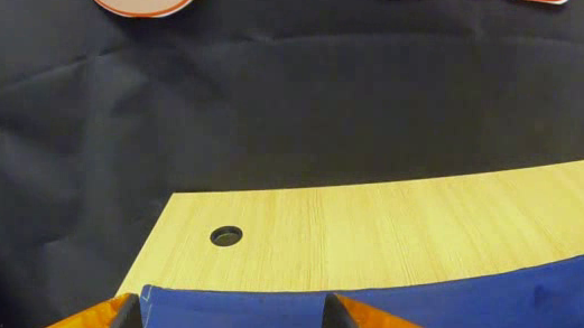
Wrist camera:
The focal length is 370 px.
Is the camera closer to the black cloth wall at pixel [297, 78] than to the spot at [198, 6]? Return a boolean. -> false
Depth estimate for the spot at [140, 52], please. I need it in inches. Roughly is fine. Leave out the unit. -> 15
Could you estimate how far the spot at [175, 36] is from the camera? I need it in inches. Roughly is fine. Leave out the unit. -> 15
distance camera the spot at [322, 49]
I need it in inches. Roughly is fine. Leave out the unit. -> 15
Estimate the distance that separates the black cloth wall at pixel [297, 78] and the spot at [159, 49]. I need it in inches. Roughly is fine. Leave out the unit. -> 7
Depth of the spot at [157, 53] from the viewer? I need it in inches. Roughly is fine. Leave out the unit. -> 16
